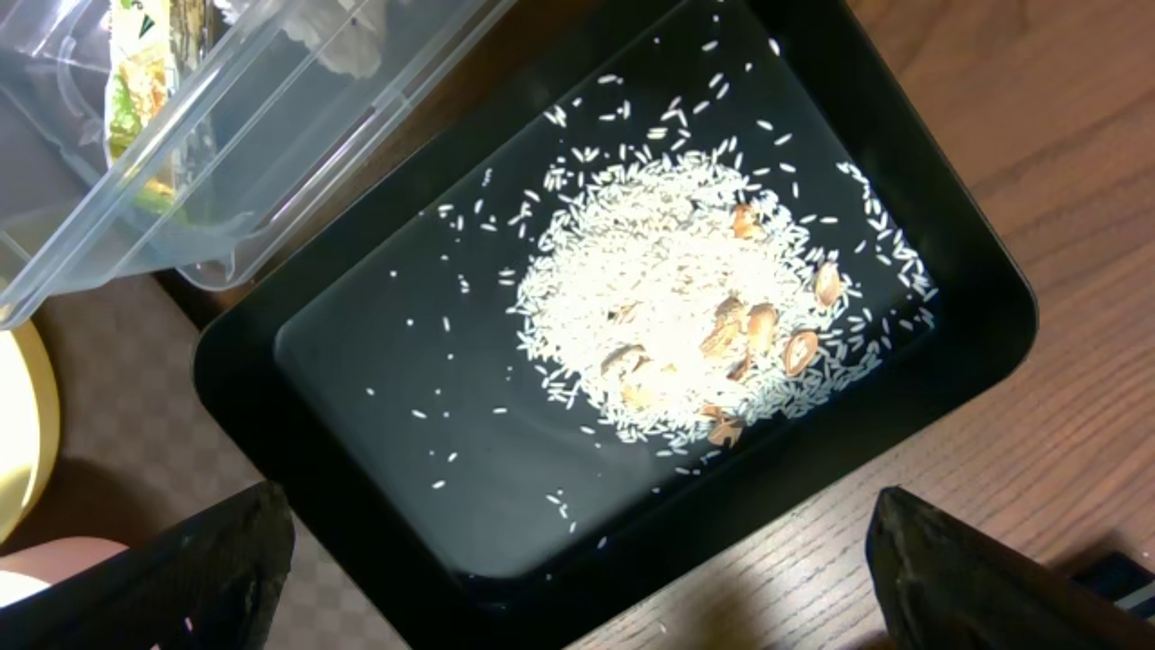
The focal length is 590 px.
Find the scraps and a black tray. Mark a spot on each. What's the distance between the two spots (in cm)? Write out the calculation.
Scraps: at (686, 334), depth: about 24.4 cm
Black tray: at (399, 416), depth: about 26.1 cm
Gap across the image: about 13.0 cm
Depth gap = 26.1 - 24.4 = 1.7 cm
Straight-line distance = sqrt(gap across the image^2 + depth gap^2) = sqrt(13.0^2 + 1.7^2) = 13.1 cm
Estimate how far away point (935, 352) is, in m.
0.233
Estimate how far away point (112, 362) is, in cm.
26.7
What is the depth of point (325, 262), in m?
0.239
